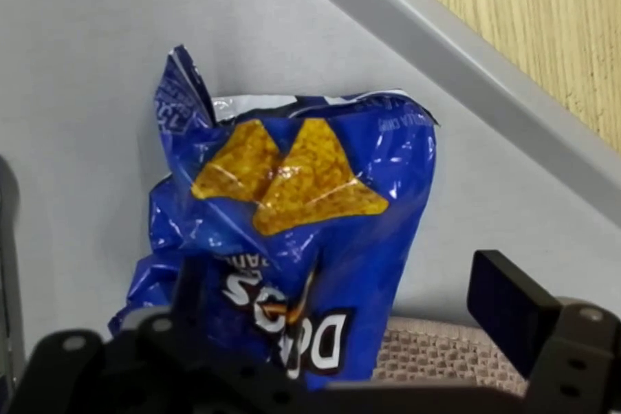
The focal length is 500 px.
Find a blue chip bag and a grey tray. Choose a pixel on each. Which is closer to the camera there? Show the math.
Blue chip bag: pixel (287, 199), depth ≈ 15.9 cm
Grey tray: pixel (7, 63), depth ≈ 19.1 cm
Depths: 15.9 < 19.1
Closer: blue chip bag
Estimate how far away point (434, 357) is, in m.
0.222
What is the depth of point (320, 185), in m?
0.164
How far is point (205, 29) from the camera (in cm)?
20.0
